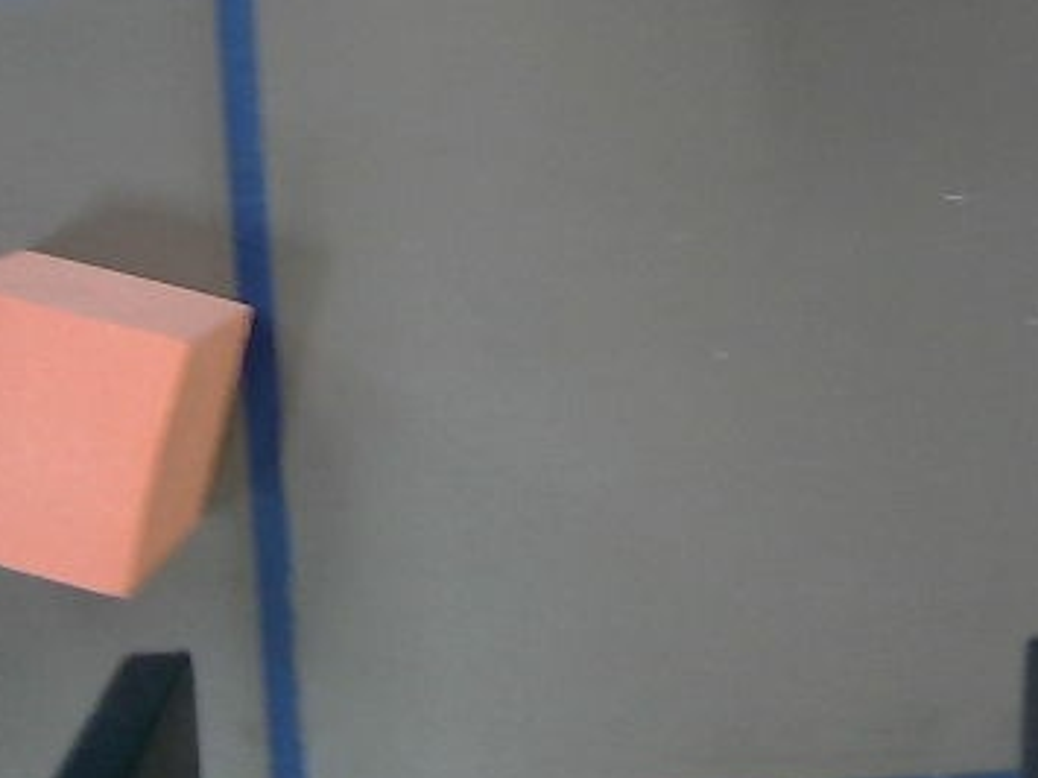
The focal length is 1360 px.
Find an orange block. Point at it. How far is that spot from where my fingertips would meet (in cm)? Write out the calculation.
Where the fingertips would meet: at (601, 677), depth ≈ 16.0 cm
Orange block: at (62, 425), depth ≈ 29.9 cm
Forward = object depth − fingertip depth = 29.9 − 16.0 = 13.9 cm
Right of the fingertips ≈ -10.8 cm
Down from the fingertips ≈ -0.6 cm
Total distance = √(forward² + right² + down²) = √(13.9² + (-10.8)² + (-0.6)²) = 17.6 cm
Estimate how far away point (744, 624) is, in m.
0.359
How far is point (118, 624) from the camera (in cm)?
36.5
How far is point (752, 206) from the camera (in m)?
0.351
